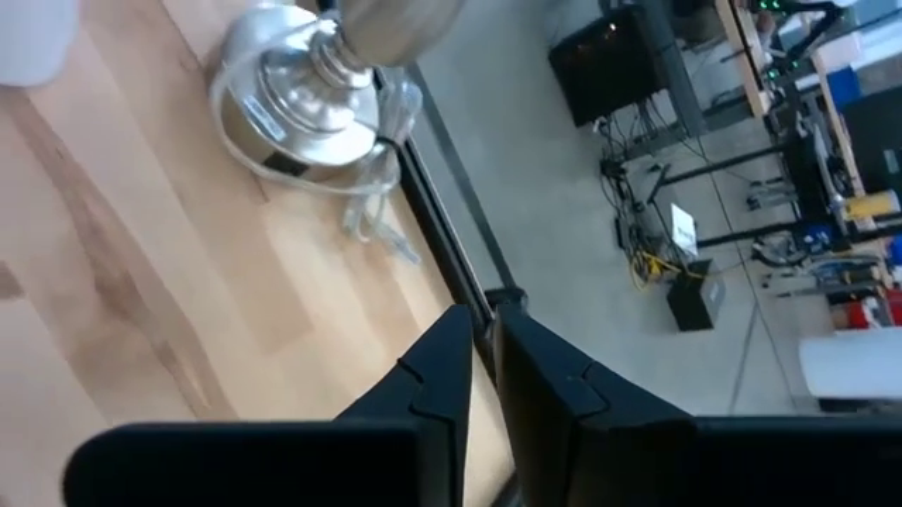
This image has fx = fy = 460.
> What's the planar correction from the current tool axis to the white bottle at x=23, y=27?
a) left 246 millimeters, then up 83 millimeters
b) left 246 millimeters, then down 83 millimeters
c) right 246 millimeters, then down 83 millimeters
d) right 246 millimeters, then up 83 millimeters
a)
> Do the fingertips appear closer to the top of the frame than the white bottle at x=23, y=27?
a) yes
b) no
b)
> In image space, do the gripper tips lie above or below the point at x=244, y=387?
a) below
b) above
b)
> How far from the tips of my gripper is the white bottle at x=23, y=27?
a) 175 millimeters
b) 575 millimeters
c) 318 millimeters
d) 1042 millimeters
c)
